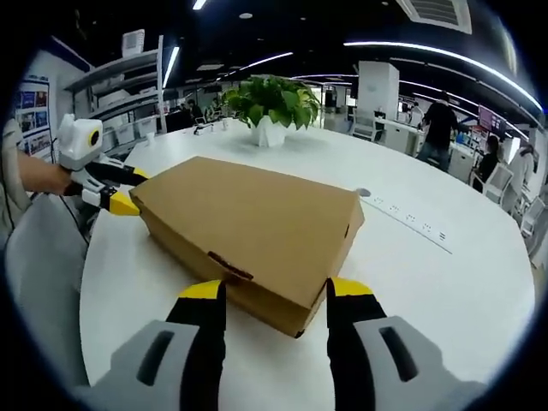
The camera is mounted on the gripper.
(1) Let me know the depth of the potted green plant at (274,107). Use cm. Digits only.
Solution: 56.9
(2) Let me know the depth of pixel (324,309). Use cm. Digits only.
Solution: 16.5
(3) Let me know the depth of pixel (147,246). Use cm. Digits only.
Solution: 24.2
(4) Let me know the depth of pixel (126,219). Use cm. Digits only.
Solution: 30.2
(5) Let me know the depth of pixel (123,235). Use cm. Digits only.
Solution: 25.9
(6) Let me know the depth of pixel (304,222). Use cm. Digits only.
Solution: 14.8
